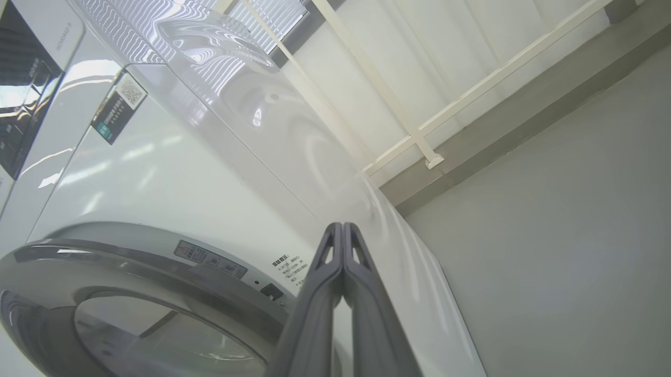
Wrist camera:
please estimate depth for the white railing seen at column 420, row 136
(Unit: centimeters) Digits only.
97.2
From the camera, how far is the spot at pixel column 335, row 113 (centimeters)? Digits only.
99.7
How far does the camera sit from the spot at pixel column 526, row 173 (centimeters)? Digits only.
80.0
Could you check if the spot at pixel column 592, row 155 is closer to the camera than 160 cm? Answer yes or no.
yes
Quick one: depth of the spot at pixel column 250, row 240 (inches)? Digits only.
9.5
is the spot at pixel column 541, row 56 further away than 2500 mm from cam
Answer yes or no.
no
